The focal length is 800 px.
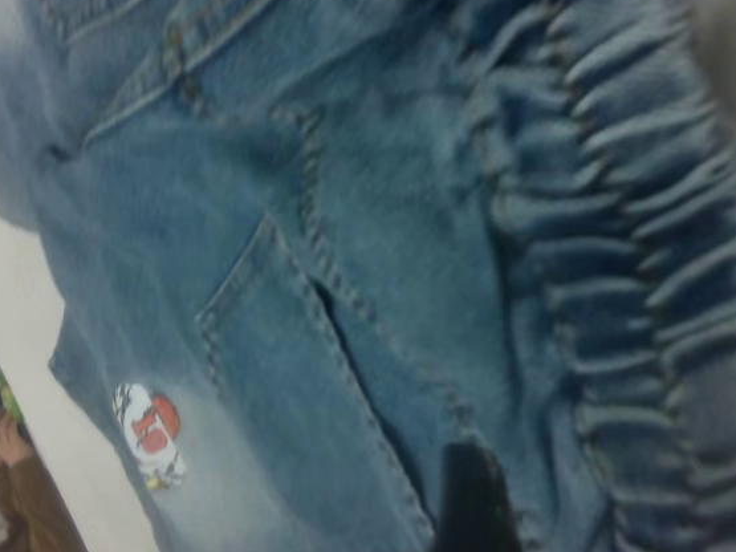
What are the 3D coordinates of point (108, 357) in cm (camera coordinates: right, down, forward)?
(-13.6, 4.3, 42.1)

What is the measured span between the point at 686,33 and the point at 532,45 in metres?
0.03

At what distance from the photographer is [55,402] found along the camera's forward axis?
0.71 metres

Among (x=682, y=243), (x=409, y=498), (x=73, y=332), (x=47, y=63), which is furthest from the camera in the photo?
(x=73, y=332)

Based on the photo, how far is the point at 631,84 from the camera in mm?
125

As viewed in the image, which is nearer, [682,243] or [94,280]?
[682,243]

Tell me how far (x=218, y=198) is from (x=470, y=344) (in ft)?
0.39

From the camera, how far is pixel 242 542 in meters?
0.38

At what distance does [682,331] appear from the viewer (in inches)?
5.13

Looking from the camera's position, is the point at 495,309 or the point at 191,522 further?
the point at 191,522

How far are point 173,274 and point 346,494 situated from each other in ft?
0.37

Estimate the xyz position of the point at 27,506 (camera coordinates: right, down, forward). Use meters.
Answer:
(-0.758, 0.513, 1.786)

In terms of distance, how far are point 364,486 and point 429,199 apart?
0.396 ft

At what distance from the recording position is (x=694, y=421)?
0.13m

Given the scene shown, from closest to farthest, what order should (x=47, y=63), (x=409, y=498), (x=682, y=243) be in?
1. (x=682, y=243)
2. (x=409, y=498)
3. (x=47, y=63)

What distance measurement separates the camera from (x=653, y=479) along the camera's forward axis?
0.14 meters

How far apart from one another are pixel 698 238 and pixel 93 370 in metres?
0.41

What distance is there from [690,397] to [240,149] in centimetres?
14.3

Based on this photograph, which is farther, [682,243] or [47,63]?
[47,63]

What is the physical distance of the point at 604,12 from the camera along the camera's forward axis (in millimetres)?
125

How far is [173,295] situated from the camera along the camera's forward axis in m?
0.33

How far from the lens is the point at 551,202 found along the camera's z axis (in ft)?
0.46

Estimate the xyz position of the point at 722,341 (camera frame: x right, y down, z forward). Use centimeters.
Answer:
(5.4, 1.0, 12.6)
